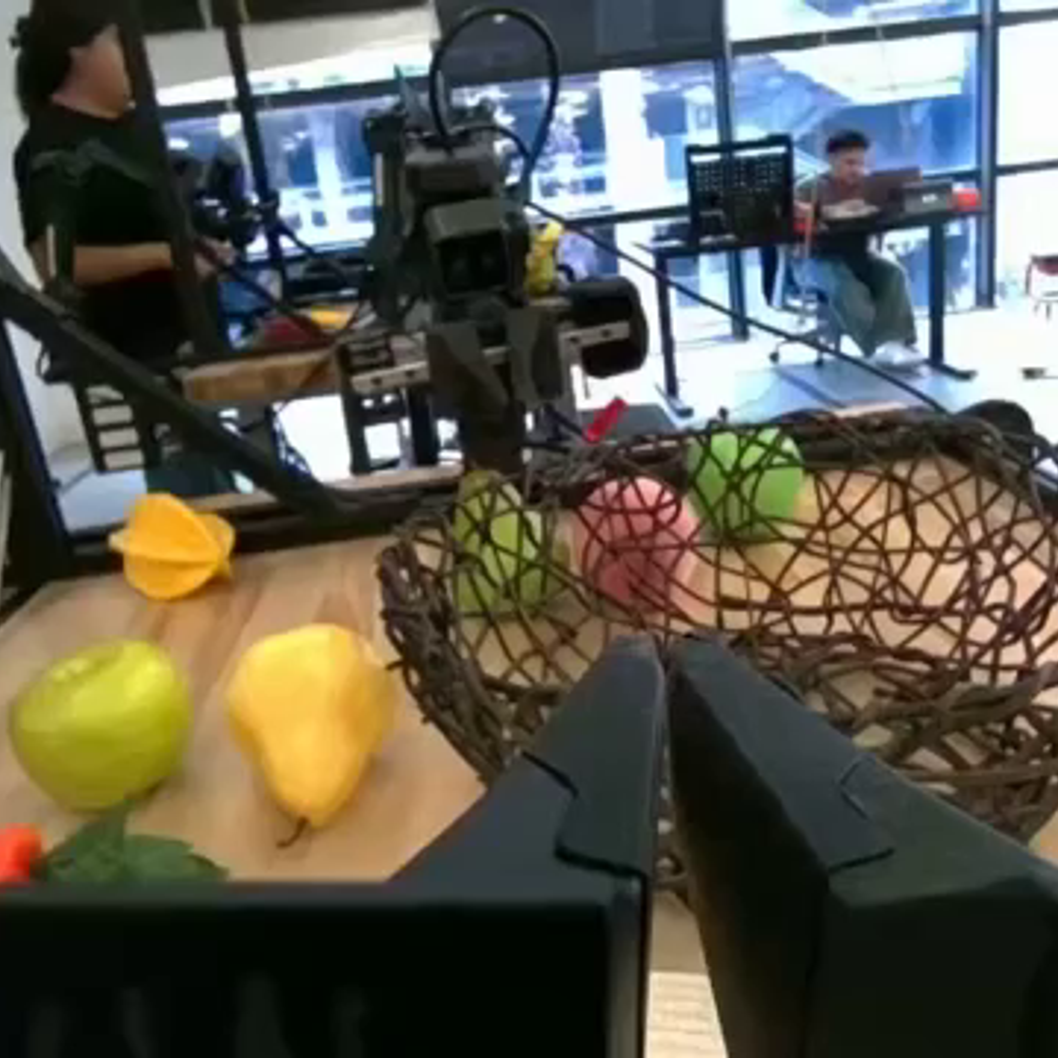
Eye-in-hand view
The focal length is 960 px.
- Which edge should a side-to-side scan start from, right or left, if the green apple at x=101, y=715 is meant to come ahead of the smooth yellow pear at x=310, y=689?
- left
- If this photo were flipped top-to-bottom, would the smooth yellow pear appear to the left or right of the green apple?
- right
